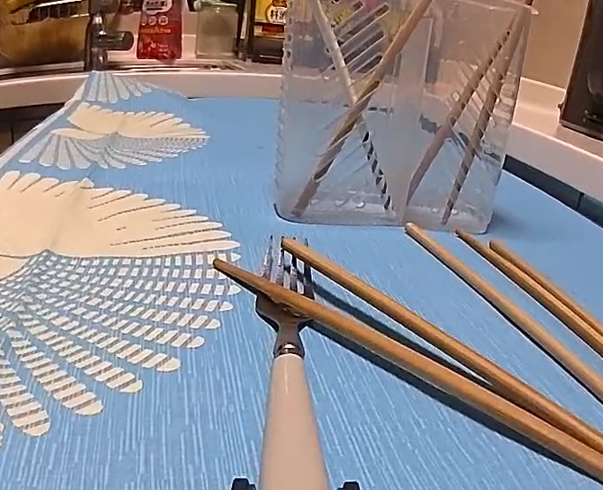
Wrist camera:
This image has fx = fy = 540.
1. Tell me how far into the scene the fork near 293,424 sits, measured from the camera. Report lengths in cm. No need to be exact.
14 cm
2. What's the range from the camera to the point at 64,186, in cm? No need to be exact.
34 cm
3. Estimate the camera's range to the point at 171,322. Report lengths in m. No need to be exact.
0.20 m
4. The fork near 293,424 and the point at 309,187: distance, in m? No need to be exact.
0.20 m
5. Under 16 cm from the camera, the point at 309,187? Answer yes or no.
no
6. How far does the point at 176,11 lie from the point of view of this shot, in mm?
1141 mm
